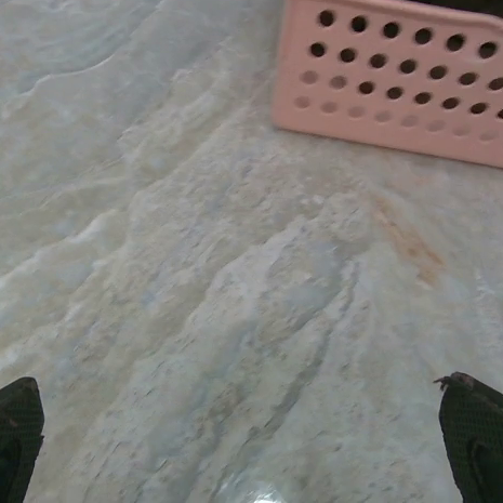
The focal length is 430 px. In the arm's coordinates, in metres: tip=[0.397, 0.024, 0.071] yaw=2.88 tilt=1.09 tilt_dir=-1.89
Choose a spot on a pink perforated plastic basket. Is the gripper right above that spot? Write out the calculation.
Pink perforated plastic basket: at (424, 91)
Where the gripper would land: (220, 454)
Offset right in the picture ~ 0.097 m
Offset up in the picture ~ 0.160 m
Picture right, in the arm's axes = (cos(yaw), sin(yaw)) = (cos(2.88), sin(2.88)) = (-0.966, 0.259)
Picture up, in the arm's axes = (-sin(yaw), cos(yaw)) = (-0.259, -0.966)
Move = offset right * picture right + offset up * picture up = 0.097 * (-0.966, 0.259) + 0.160 * (-0.259, -0.966) = (-0.135, -0.129) m
Target = tip + move = (0.397, 0.024) + (-0.135, -0.129) = (0.262, -0.105) m
Distance to move = sqrt((-0.135)**2 + (-0.129)**2) = 0.187 m
Lined up (within 0.02 m)? 0.187 >= 0.02, so no
